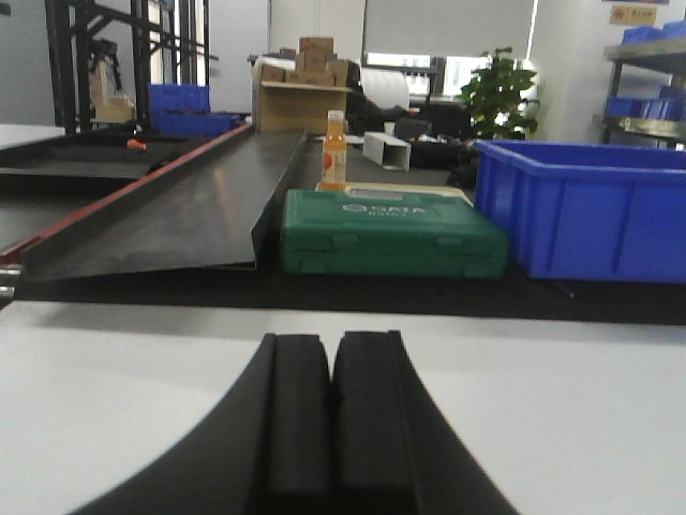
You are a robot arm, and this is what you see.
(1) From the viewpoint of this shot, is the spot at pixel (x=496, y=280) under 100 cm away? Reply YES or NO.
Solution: YES
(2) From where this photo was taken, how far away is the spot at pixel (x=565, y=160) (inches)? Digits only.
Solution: 42.7
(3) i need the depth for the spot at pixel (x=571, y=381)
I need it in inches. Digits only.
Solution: 23.9
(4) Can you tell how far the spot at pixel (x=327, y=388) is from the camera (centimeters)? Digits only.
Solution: 9.6
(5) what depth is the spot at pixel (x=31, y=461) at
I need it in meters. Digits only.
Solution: 0.442
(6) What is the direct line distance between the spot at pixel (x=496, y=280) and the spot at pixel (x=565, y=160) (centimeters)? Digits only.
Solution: 41.9
